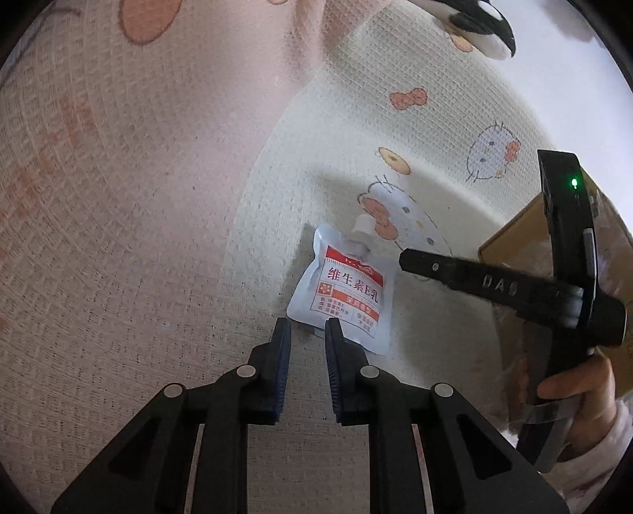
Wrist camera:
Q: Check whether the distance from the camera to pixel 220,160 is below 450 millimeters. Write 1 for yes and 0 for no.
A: 1
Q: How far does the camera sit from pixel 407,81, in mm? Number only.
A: 258
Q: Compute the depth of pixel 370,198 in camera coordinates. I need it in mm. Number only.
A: 242
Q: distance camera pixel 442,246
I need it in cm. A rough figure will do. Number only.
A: 25
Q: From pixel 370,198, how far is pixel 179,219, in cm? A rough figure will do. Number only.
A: 18
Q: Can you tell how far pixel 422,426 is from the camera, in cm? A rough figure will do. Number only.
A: 6
